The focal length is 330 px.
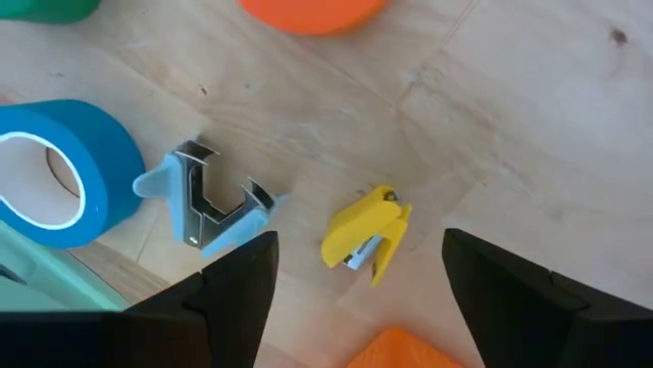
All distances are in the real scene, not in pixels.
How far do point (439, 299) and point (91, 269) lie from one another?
7.39 inches

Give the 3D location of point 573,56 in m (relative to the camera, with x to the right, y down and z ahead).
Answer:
(0.086, -0.045, 0.114)

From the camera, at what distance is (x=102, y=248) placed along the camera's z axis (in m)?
0.18

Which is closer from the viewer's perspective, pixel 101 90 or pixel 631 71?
pixel 631 71

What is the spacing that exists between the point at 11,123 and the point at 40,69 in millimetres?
34

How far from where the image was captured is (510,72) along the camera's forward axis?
0.390ft

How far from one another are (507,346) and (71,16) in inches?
7.17

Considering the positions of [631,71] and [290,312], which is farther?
[290,312]

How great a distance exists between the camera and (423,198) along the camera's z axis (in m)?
0.14

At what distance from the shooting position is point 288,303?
175mm

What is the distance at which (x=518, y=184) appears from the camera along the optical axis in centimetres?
13.3

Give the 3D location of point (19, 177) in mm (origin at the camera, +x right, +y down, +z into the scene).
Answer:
(-135, -3, 143)

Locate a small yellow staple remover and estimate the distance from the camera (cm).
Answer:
[365,234], 13.5 cm

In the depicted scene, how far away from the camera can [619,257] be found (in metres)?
0.14

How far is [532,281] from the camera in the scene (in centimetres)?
6.8

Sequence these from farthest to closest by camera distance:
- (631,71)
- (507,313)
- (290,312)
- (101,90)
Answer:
1. (290,312)
2. (101,90)
3. (631,71)
4. (507,313)

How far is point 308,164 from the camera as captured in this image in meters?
0.14

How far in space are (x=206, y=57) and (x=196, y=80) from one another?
0.035 feet
